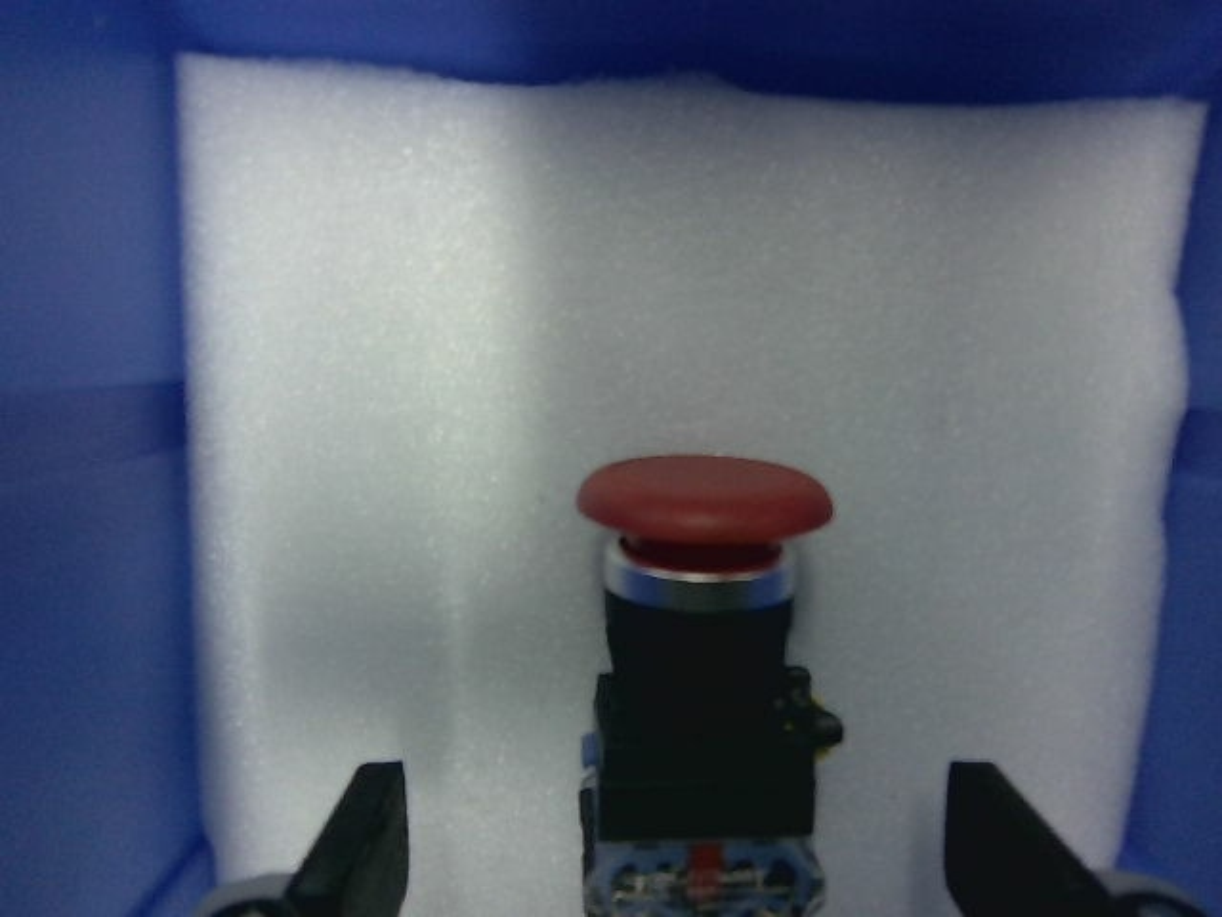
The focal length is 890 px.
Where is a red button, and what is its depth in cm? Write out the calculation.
Location: (676, 501)
Edge pixels: (577, 500), (829, 500)
Span in the image = 829 - 577 = 252 px
Real span ≈ 3.7 cm
Distance from the camera = focal length * real span / span in the image = 890 * 3.7 / 252 = 13.1 cm
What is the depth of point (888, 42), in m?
0.140
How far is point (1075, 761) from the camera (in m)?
0.164
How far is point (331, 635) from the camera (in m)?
0.158
